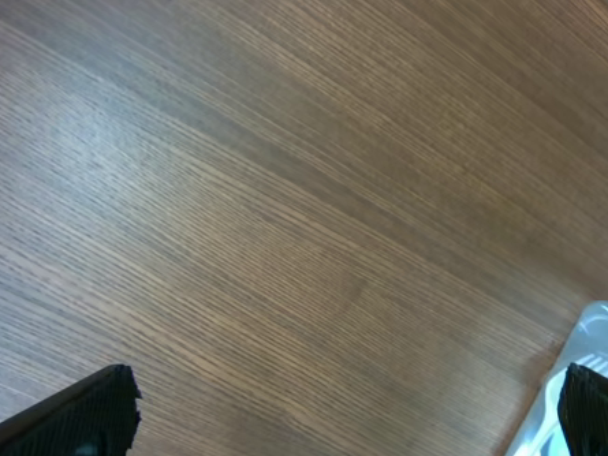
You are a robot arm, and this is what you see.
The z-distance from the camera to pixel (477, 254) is 29.7 cm.
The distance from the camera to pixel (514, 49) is 30.5 cm.
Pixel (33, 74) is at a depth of 25.6 cm.
